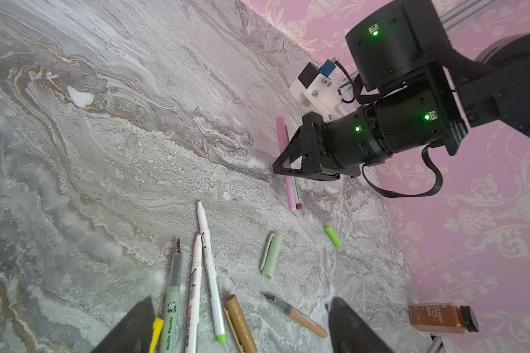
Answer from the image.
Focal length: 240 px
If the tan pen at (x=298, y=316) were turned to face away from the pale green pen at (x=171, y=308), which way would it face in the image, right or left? Right
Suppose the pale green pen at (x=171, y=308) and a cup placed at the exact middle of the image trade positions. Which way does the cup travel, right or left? Left
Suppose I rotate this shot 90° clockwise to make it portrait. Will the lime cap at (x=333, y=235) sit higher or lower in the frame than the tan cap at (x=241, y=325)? Lower
